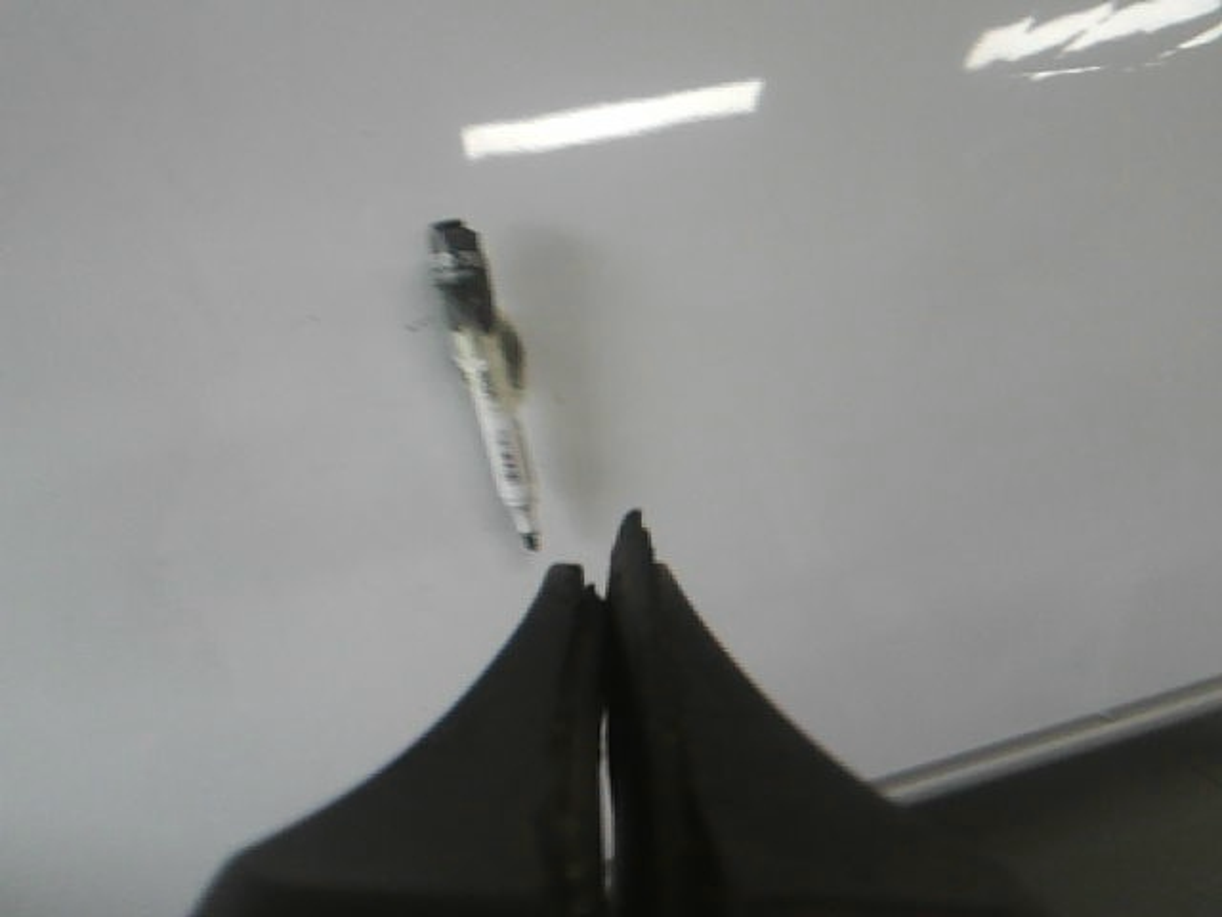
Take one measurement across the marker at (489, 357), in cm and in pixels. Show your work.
True size: about 12.0 cm
Edge pixels: (445, 220), (536, 502)
Size in the image = sqrt((536 - 445)^2 + (502 - 220)^2) = 296 px
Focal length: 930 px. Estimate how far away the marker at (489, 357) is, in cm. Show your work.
Depth = focal length * true size / size in the image = 930 * 12.0 / 296 = 37.7 cm
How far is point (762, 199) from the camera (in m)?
0.40
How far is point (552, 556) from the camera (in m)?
0.41
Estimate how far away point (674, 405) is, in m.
0.41
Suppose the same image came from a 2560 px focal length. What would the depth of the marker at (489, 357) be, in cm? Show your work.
Depth = focal length * true size / size in the image = 2560 * 12.0 / 296 = 103.8 cm
